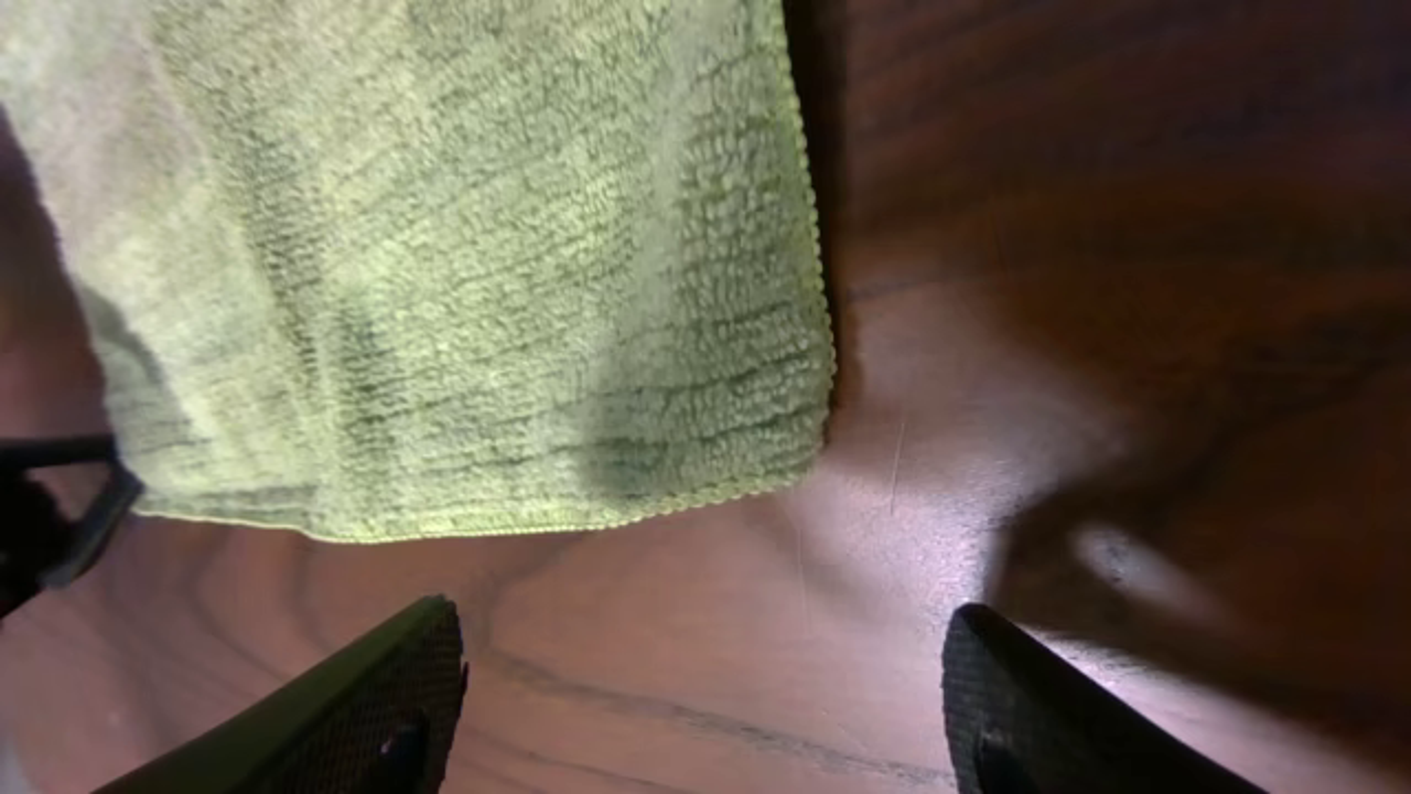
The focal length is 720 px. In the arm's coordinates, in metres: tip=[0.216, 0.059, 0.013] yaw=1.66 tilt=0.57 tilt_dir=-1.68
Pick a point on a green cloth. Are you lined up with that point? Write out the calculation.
Green cloth: at (433, 212)
Spot straight below the gripper: (787, 563)
Gap right in the picture ≈ -0.075 m
Gap up in the picture ≈ 0.053 m
Picture right, in the arm's axes = (cos(yaw), sin(yaw)) = (cos(1.66), sin(1.66)) = (-0.089, 0.996)
Picture up, in the arm's axes = (-sin(yaw), cos(yaw)) = (-0.996, -0.089)
Move = gap right · picture right + gap up · picture up = -0.075 · (-0.089, 0.996) + 0.053 · (-0.996, -0.089) = (-0.046, -0.079) m
New position = tip + move = (0.216, 0.059) + (-0.046, -0.079) = (0.170, -0.020) m
Distance to move = √((-0.046)² + (-0.079)²) = 0.091 m
Lined up (within 0.02 m)? 0.091 ≥ 0.02, so no
